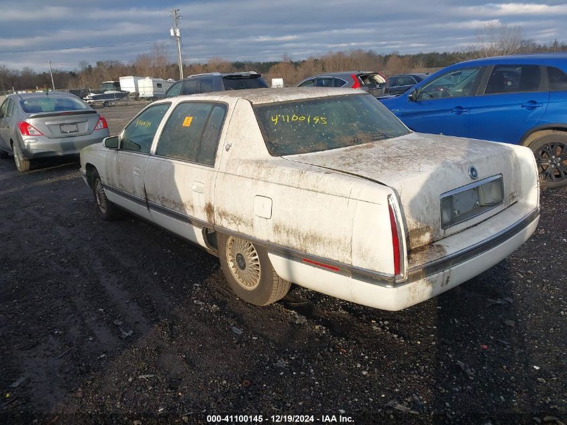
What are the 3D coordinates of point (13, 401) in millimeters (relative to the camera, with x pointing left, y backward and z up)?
(1620, -2643, -1134)

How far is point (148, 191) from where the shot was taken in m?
4.43

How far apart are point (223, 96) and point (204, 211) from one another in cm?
105

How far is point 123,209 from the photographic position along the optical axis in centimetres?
530

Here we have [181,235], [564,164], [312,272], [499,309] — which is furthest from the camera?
[564,164]

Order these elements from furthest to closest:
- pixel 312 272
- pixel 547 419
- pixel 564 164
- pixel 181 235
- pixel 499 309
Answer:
pixel 564 164 → pixel 181 235 → pixel 499 309 → pixel 312 272 → pixel 547 419

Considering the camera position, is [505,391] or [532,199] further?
[532,199]

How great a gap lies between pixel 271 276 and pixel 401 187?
120cm

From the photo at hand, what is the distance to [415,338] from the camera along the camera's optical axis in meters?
3.07

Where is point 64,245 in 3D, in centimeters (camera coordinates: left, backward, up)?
(260, -523, -39)

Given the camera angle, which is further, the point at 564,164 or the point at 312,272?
the point at 564,164

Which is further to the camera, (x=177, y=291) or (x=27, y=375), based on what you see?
(x=177, y=291)

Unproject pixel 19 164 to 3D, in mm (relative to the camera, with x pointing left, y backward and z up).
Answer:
(5882, -9812, 1060)

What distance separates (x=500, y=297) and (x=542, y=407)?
1246mm

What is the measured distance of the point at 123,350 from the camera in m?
3.09

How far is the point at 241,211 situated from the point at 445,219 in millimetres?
1404

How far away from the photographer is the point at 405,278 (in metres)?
2.51

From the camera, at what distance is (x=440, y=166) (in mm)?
2857

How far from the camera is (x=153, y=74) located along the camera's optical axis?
7588 cm

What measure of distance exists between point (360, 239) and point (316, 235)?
0.31 meters

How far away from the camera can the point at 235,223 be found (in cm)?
331

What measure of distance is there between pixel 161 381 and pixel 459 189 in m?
2.26

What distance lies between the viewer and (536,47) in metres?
39.2
